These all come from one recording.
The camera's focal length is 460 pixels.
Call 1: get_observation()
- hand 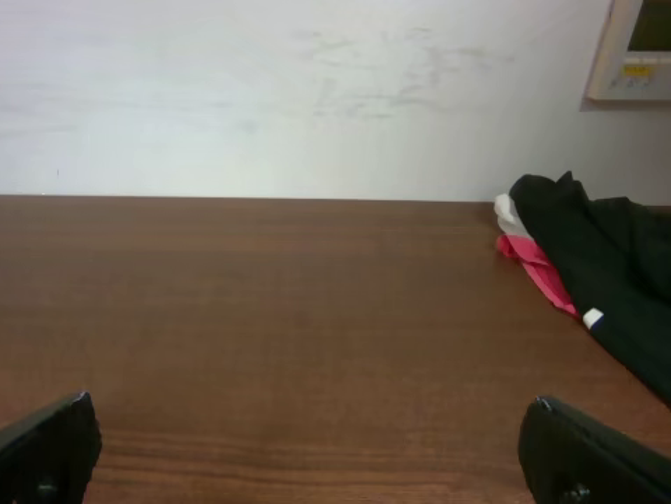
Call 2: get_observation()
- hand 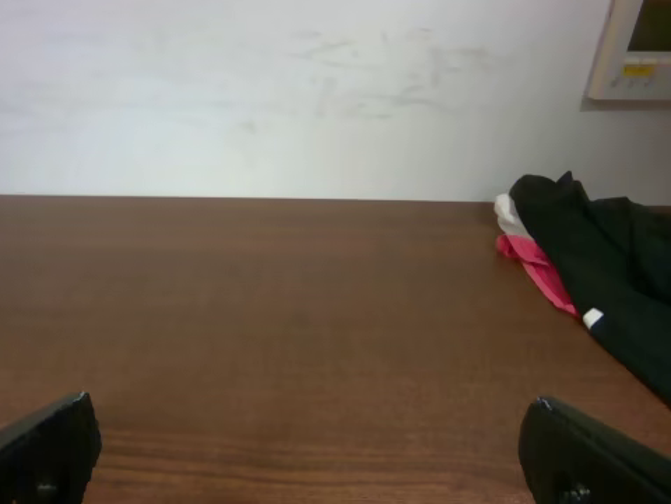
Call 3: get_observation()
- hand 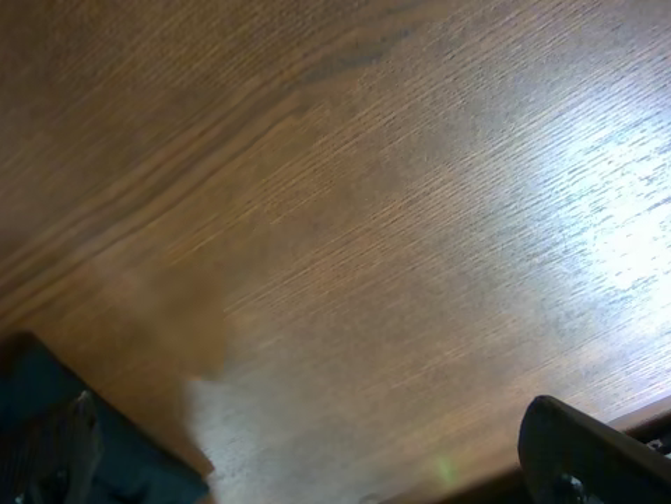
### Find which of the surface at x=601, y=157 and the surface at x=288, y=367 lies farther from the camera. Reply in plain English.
The surface at x=288, y=367, I'd say.

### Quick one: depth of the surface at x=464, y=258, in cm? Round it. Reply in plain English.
Approximately 27 cm.

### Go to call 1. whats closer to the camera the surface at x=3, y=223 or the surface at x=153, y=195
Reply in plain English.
The surface at x=3, y=223 is closer to the camera.

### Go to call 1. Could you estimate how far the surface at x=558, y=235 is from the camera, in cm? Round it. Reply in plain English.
48 cm from the camera.

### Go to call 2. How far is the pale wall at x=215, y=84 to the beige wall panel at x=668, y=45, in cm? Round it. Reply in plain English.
The distance is about 54 cm.

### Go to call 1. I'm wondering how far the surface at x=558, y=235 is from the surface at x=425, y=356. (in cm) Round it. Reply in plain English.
It comes to 22 cm.

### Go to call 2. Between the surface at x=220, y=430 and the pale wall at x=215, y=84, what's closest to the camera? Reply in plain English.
The surface at x=220, y=430 is closer to the camera.

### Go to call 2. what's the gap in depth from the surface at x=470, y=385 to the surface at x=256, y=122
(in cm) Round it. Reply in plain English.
The surface at x=256, y=122 is 24 cm farther back.

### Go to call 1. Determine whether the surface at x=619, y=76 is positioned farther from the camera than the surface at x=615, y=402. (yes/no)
Yes.

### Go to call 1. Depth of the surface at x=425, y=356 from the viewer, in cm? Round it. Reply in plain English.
Estimated at 36 cm.

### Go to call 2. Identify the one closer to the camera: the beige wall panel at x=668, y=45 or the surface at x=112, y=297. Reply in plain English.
The surface at x=112, y=297, it seems.

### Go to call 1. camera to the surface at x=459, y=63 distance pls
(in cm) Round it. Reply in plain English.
The camera is 56 cm from the surface at x=459, y=63.

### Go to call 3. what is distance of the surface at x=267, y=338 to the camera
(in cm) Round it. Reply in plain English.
About 29 cm from the camera.

